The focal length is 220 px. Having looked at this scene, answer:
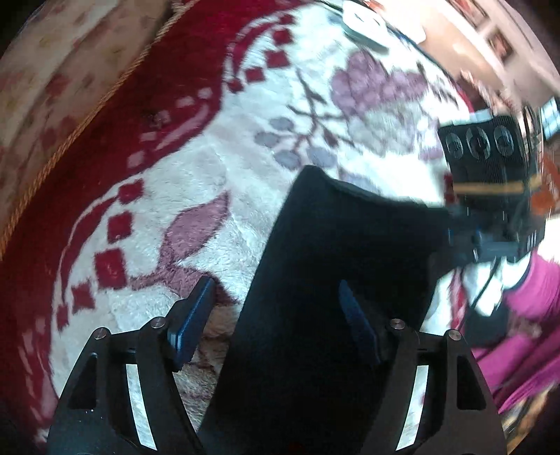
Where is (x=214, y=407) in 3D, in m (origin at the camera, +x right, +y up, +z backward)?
(-0.034, -0.097, -0.084)

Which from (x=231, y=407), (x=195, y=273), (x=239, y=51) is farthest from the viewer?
(x=239, y=51)

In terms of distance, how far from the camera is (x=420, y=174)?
220mm

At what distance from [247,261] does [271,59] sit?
22.6 centimetres

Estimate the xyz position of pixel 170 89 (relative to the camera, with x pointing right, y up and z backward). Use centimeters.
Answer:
(-12.1, 16.0, -18.5)

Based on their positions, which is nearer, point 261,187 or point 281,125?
point 261,187

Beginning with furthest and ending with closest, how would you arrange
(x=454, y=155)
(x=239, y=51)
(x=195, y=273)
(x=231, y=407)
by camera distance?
(x=239, y=51)
(x=454, y=155)
(x=195, y=273)
(x=231, y=407)

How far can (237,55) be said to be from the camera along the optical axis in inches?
7.41

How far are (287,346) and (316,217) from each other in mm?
79

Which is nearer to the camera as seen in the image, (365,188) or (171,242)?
(171,242)

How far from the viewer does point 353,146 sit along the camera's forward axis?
0.210m

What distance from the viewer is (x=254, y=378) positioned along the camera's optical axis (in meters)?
0.091

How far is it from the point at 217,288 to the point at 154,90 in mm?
227

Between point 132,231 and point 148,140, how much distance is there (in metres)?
0.093

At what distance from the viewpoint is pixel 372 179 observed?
190 millimetres

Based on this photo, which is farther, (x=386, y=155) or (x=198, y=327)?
(x=386, y=155)

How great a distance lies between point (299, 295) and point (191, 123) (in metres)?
0.177

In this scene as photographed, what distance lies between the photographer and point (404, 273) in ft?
0.380

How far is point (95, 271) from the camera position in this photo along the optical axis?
0.103 meters

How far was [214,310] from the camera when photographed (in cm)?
11.2

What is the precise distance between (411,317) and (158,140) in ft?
0.793

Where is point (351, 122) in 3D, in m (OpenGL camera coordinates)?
(0.087, 0.125, -0.218)

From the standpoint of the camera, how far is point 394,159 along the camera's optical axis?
0.219m
